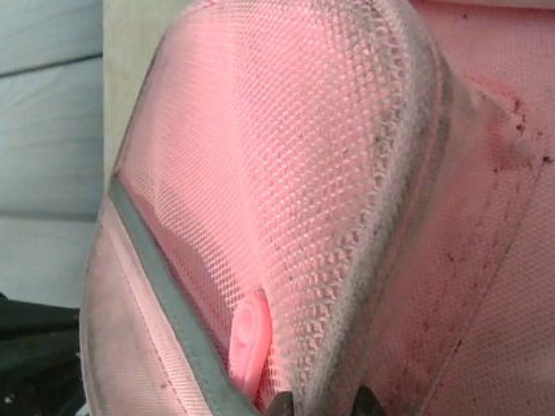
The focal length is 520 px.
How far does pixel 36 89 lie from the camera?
712 mm

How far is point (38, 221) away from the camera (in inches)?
29.50

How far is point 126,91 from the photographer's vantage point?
61.5cm

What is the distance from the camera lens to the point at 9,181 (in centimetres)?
72.8

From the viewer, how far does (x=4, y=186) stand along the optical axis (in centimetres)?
72.7

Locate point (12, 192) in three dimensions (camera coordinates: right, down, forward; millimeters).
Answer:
(-356, -21, 732)

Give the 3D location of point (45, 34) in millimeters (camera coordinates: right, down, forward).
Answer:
(-297, -223, 703)

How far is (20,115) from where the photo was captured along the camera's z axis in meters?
0.712

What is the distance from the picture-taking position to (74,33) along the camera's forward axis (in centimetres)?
71.0

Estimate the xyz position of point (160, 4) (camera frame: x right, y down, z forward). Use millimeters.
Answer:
(-111, -194, 513)

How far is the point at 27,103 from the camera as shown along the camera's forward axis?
2.334 ft

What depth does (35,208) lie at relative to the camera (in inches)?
29.35
